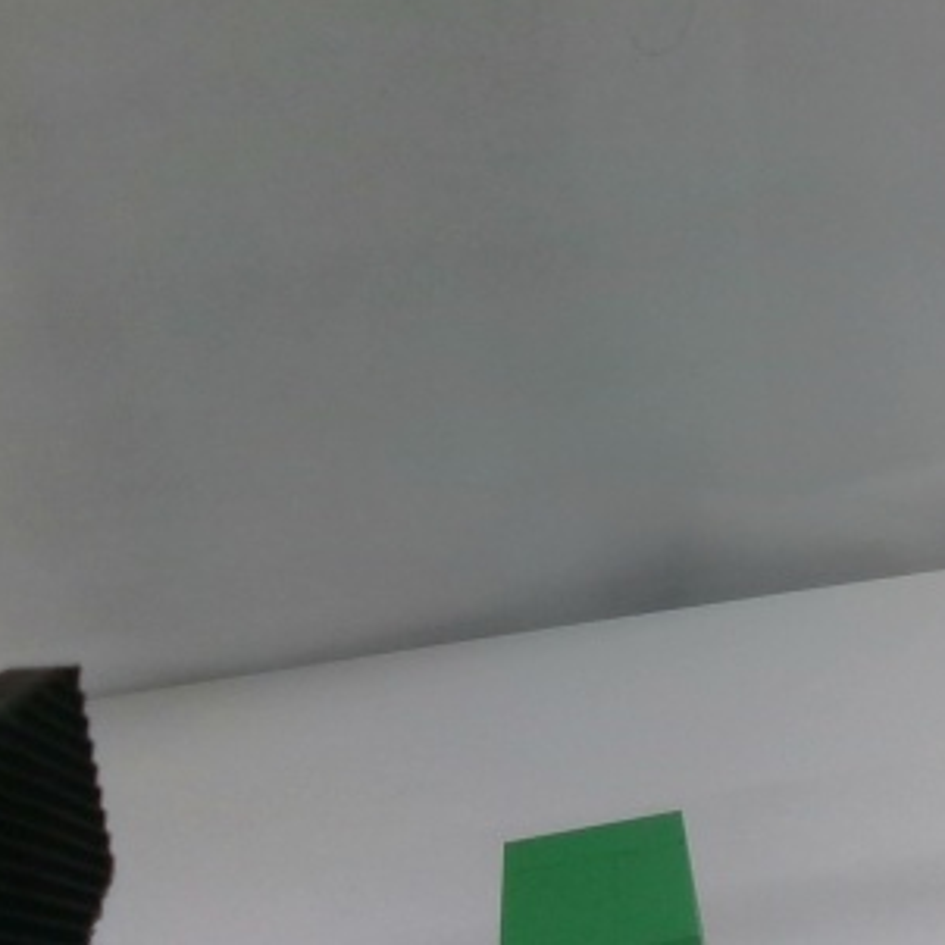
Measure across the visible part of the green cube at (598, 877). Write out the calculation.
Physical span ≈ 5.2 cm
Opposite edges: (502, 877), (693, 877)
Span in the image = 693 − 502 = 191 px
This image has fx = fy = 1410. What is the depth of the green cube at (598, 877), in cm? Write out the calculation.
Distance = focal length × physical span ÷ span in the image = 1410 × 5.2 ÷ 191 = 38.4 cm
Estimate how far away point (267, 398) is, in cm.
58.3
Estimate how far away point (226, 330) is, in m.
0.571
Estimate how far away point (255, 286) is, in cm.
56.6
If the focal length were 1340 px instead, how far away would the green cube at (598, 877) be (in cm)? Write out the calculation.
Distance = focal length × physical span ÷ span in the image = 1340 × 5.2 ÷ 191 = 36.5 cm
